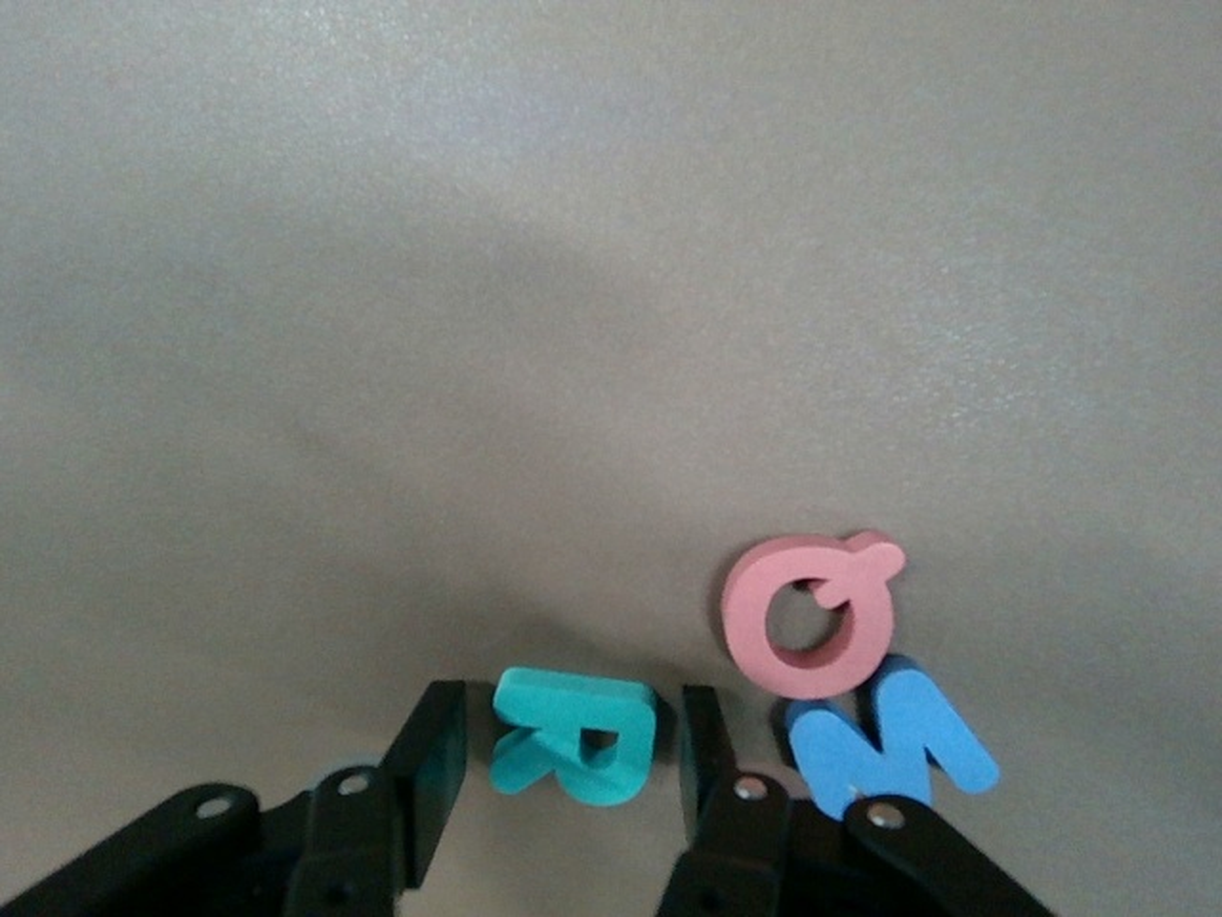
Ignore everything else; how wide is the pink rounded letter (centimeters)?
3.2

